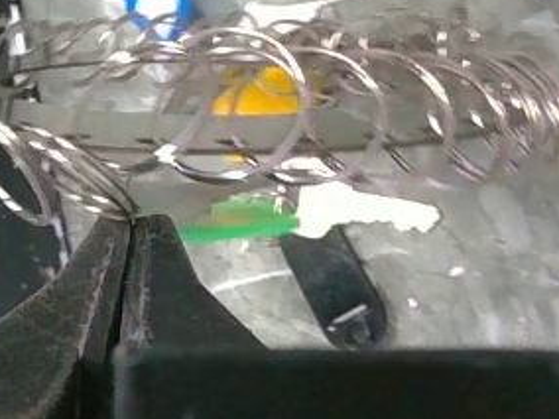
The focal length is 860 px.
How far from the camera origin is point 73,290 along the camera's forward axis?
10.3 cm

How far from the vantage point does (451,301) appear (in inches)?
9.91

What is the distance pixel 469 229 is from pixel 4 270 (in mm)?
215

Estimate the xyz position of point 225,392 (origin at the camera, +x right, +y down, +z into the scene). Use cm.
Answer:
(-0.2, 0.7, 3.4)

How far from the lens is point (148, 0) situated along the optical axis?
292 mm

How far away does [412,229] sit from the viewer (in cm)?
25.4

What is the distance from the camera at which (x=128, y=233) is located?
5.12 inches

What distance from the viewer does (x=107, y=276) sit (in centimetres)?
10.9

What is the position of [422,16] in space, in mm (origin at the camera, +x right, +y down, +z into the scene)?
(39, -54, 239)

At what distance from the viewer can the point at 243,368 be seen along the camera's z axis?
3.5 cm

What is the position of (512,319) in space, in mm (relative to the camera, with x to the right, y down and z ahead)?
(61, 29, 243)

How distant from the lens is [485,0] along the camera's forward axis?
0.229m

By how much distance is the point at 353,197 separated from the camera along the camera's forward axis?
26.1 cm
